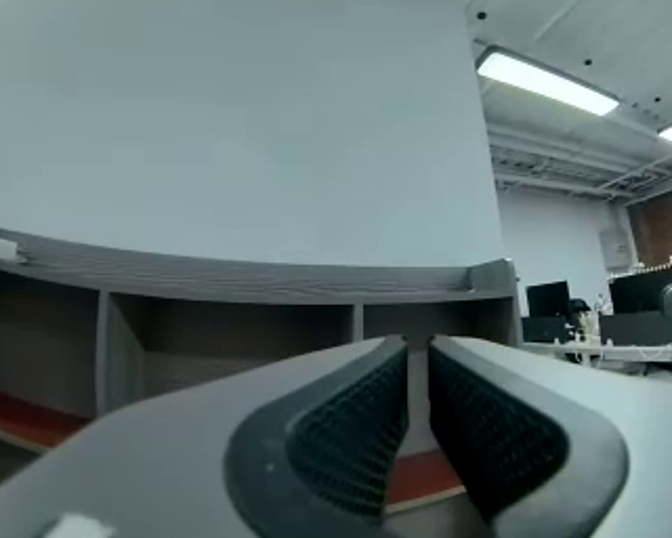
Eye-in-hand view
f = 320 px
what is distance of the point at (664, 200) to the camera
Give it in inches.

Around 124.2 in.

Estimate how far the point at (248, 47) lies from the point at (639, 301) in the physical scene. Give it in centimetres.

275.6 cm

